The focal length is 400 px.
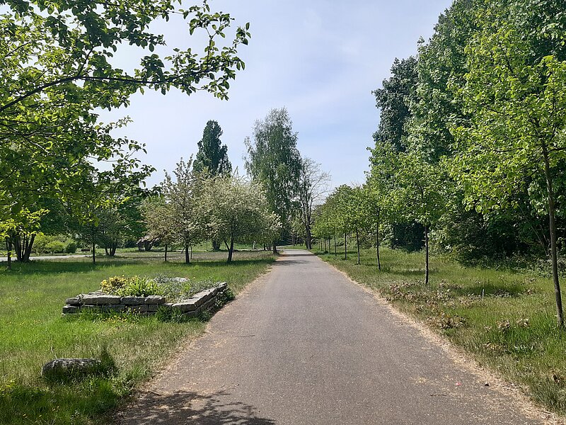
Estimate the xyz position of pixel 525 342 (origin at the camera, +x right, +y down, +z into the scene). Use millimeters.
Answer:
(3802, 2037, 6223)

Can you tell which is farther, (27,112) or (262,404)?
(27,112)

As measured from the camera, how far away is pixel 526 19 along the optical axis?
47.9ft

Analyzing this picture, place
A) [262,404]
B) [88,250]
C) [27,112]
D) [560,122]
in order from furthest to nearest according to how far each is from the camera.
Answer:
1. [88,250]
2. [560,122]
3. [27,112]
4. [262,404]

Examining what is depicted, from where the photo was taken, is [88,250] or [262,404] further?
[88,250]

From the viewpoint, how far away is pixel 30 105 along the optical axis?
5.15 m

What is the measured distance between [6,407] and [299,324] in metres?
5.55

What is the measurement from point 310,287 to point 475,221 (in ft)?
37.5

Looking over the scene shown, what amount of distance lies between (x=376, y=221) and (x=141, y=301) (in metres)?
13.7

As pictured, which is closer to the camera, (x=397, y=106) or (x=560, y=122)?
(x=560, y=122)

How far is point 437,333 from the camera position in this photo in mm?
7527

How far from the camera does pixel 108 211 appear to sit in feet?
103

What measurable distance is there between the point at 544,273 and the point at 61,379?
1516 centimetres

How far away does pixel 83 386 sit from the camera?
500 centimetres

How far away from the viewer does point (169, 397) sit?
4945mm

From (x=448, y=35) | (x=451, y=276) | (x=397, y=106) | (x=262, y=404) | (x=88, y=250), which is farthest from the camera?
(x=88, y=250)

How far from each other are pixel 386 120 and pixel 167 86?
105 feet

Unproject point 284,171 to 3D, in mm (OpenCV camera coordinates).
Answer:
(110, -4234, 41281)

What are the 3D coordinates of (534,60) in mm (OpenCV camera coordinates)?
(9561, -5769, 15078)

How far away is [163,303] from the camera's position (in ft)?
31.7

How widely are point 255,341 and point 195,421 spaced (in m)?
3.19

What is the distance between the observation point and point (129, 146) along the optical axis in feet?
19.5

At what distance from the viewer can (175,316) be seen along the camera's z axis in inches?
360
